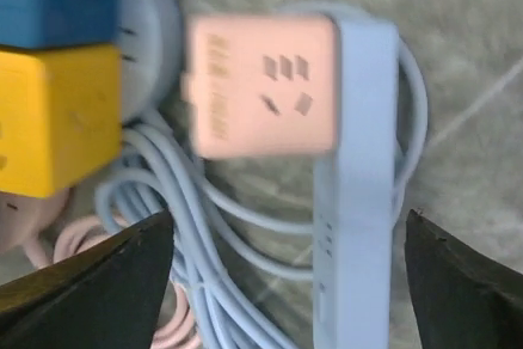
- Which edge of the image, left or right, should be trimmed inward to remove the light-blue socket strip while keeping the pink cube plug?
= right
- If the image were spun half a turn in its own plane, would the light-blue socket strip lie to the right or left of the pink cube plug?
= left
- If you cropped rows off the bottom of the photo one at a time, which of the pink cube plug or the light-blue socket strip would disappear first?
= the light-blue socket strip
